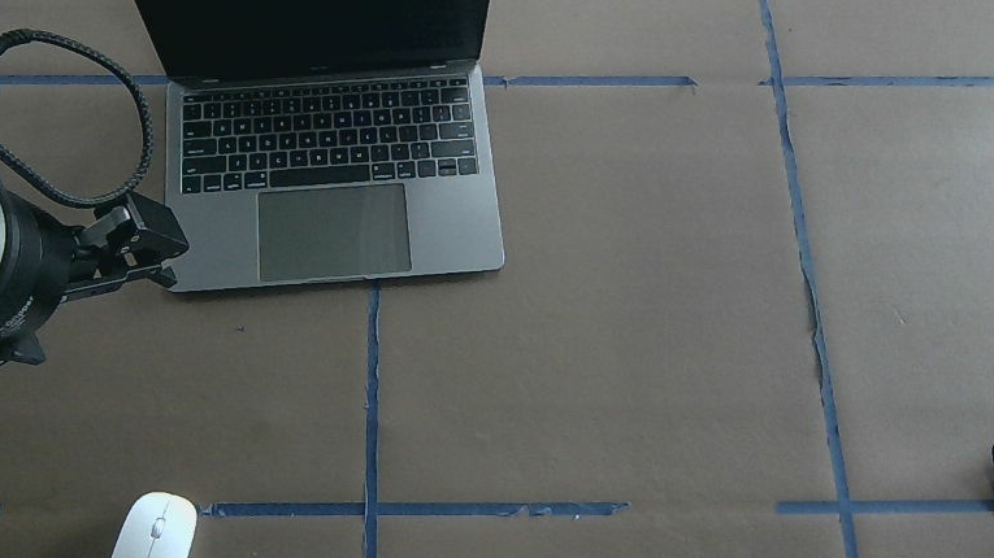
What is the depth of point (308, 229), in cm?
83.0
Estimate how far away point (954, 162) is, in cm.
86.8
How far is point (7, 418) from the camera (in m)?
0.78
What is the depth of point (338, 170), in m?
0.85
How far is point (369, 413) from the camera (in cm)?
78.4
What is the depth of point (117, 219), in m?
0.46
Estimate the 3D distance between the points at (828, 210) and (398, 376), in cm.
43.3
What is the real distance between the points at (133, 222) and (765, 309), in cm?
59.6
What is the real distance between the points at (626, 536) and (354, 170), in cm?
39.7
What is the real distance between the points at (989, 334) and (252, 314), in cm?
66.2
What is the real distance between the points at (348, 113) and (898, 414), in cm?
55.8
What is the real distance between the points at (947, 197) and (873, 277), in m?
0.12
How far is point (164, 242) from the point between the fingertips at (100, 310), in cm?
9.9
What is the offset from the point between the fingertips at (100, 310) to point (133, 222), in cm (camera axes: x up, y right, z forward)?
5.8, 4.7, -9.4
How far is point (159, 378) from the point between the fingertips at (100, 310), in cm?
25.4
